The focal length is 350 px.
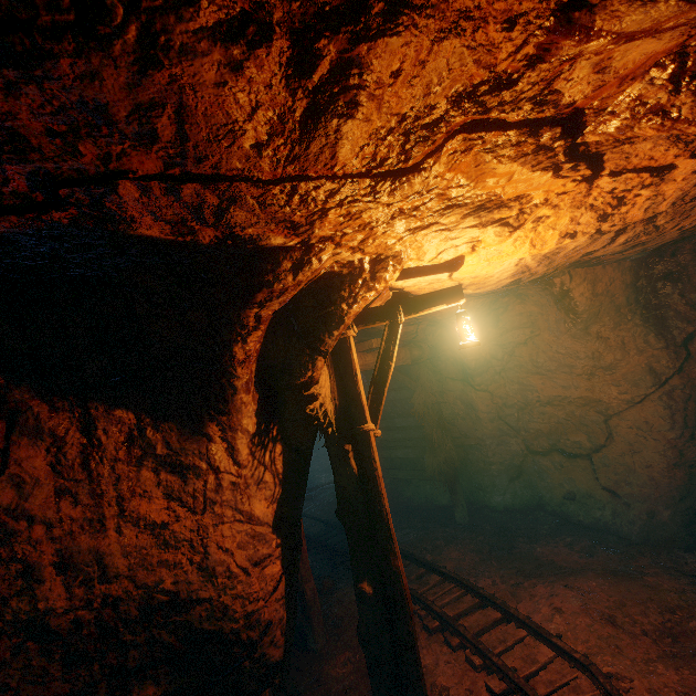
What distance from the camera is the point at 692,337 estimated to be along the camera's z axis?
5.56 metres

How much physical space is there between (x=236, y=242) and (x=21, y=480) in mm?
2083

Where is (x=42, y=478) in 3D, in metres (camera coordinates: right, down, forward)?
(-2.05, 0.88, 2.38)

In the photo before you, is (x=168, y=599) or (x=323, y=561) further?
(x=323, y=561)

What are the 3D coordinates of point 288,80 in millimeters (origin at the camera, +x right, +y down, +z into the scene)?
(-197, -894, 1177)

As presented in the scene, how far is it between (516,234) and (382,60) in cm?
253

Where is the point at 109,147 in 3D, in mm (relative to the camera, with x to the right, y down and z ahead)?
(-894, -754, 1329)

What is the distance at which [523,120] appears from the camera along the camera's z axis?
1.64 meters

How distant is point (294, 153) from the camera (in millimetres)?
1489

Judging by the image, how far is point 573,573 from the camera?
17.2 feet

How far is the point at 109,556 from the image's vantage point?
257cm

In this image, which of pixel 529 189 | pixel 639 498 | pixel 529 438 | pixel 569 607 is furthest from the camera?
pixel 529 438

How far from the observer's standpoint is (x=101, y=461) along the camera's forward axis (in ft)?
8.67

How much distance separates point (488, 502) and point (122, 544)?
7.74 m

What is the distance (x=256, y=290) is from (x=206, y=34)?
64.4 inches

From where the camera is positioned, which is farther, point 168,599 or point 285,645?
point 285,645

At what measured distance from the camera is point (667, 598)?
4348 millimetres

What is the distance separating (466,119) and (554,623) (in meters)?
5.57

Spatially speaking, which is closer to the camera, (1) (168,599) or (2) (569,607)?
(1) (168,599)

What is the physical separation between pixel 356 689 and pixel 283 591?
1849 millimetres

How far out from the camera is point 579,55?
1324 millimetres

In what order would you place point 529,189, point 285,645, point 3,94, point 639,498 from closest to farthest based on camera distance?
point 3,94 < point 529,189 < point 285,645 < point 639,498

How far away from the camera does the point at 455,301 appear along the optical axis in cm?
378
